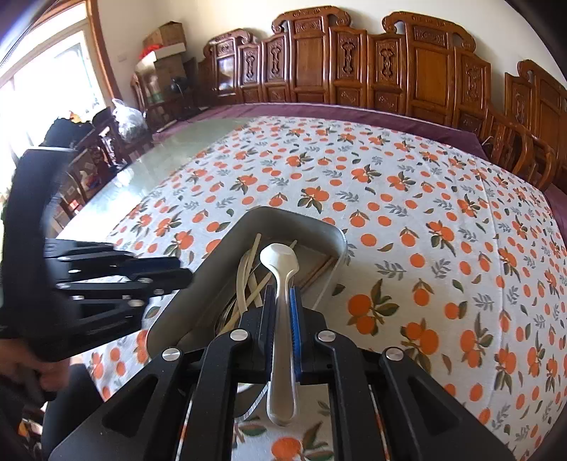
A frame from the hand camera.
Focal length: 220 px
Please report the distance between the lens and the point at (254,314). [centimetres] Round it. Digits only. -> 10
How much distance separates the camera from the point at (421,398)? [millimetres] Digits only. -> 46
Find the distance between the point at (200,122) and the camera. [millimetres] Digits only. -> 805
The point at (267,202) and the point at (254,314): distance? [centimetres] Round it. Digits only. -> 27
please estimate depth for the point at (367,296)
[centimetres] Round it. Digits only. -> 22
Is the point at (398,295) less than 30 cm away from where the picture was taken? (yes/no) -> yes
